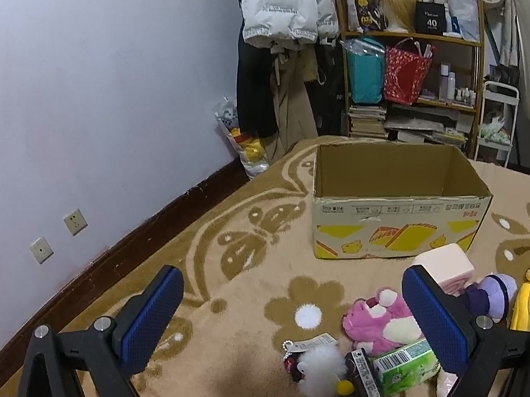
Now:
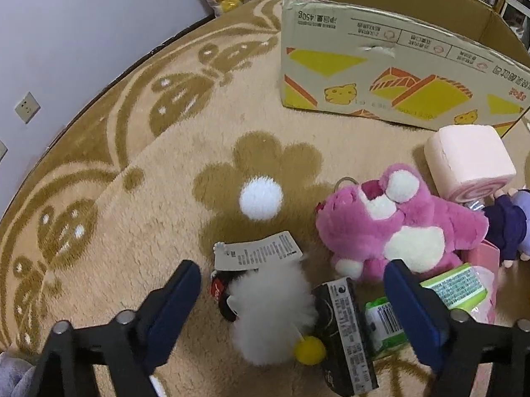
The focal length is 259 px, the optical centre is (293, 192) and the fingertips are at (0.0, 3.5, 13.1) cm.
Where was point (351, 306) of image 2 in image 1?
[365, 361]
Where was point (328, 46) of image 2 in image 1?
[340, 222]
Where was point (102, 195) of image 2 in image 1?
[193, 315]
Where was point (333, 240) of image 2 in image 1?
[353, 332]
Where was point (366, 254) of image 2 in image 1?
[372, 337]
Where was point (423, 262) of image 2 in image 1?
[408, 336]
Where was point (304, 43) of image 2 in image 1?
[326, 222]
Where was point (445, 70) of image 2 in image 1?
[413, 219]
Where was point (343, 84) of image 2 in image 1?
[352, 241]
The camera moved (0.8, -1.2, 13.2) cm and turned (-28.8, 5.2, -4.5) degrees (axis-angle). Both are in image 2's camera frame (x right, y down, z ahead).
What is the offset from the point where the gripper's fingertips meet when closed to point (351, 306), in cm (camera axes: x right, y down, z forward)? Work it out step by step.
Same point in image 1: (365, 361)
Lens distortion: too large to triangulate
Depth by eye ≈ 11.7 cm
Right of the camera ≈ 2.9 cm
Down from the camera ≈ 5.7 cm
From the fingertips = (right, down, depth) - fingertips = (2.9, 5.7, 11.7) - (0.0, 3.5, 13.1) = (2.9, 2.2, -1.4) cm
If I closed now, would that point be between the fingertips? maybe
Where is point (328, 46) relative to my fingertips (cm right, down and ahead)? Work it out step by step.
Same point in image 1: (340, 222)
Lens distortion: too large to triangulate
Depth by eye ≈ 16.0 cm
Right of the camera ≈ 2.5 cm
Down from the camera ≈ -10.3 cm
From the fingertips = (right, down, depth) - fingertips = (2.5, -10.3, 16.0) - (0.0, 3.5, 13.1) = (2.5, -13.8, 2.9) cm
If I closed now, would that point be between the fingertips? no
